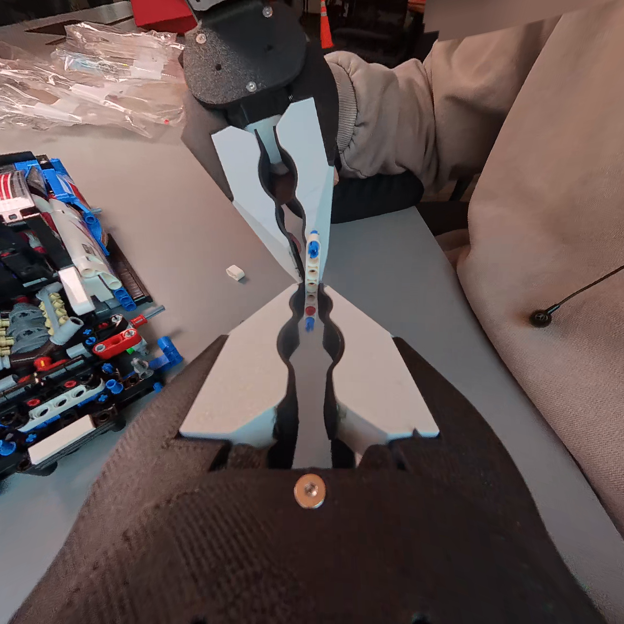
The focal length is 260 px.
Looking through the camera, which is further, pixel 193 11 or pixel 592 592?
pixel 193 11

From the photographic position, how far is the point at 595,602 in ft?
0.40

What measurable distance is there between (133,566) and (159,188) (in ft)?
1.19

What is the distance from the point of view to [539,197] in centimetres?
19.4

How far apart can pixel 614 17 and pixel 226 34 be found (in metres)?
0.23

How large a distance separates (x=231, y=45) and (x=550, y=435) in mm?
306

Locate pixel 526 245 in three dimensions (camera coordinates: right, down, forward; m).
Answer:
(0.163, -0.051, 0.199)

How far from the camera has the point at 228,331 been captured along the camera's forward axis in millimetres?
198

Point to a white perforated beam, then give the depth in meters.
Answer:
[312, 270], 0.140 meters

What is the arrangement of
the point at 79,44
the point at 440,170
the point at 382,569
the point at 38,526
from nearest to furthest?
the point at 382,569, the point at 38,526, the point at 440,170, the point at 79,44

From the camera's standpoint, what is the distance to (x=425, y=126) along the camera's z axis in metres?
0.29

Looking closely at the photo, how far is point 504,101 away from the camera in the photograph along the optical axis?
0.823 ft

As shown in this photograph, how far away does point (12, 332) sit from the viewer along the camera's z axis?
0.15 meters

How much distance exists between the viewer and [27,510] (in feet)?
0.42

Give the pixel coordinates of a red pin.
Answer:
[310, 310]

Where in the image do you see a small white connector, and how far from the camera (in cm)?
(235, 272), 22.7 cm

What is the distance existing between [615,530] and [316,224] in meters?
0.23

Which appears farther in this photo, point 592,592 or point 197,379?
point 592,592

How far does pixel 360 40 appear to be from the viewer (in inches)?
123.77

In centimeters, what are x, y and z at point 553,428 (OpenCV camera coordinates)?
(15.2, 7.3, 16.5)
